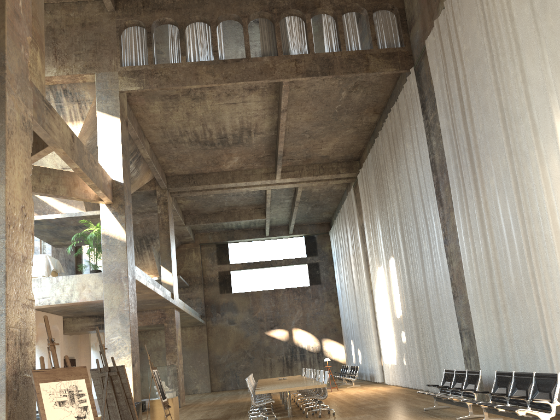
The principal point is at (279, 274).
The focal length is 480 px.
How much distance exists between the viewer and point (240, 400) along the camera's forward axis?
18.9 m

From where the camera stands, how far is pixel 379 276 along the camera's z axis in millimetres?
18053

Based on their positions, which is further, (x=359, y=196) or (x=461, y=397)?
(x=359, y=196)

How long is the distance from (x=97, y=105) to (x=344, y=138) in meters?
9.14

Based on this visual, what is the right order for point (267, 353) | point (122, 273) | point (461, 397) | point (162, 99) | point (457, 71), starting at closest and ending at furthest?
point (461, 397), point (457, 71), point (122, 273), point (162, 99), point (267, 353)

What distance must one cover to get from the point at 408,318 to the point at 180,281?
1478 cm

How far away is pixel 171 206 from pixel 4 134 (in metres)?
15.6

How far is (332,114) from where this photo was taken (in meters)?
16.3

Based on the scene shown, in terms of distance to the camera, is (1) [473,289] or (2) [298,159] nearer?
(1) [473,289]

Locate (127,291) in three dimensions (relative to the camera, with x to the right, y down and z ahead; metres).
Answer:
(-3.74, 0.41, 11.76)

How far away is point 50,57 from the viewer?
42.0ft

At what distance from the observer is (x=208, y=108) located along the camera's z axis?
15.1 meters

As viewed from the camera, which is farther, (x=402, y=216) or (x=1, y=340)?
(x=402, y=216)

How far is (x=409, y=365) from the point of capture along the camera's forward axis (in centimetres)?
1559

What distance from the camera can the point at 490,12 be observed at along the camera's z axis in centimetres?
876

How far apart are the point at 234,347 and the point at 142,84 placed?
710 inches

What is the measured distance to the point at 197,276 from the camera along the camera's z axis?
2851cm

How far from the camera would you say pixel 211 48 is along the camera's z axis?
43.9 feet

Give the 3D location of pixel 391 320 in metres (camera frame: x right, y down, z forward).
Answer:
(3.98, 1.62, 17.17)

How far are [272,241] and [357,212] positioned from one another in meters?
37.7

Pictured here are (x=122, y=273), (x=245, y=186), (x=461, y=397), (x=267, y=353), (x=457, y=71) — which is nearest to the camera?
(x=461, y=397)

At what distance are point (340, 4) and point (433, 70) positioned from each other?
12.6 feet

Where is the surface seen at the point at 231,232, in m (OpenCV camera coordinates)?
(-2.96, -2.59, 29.06)
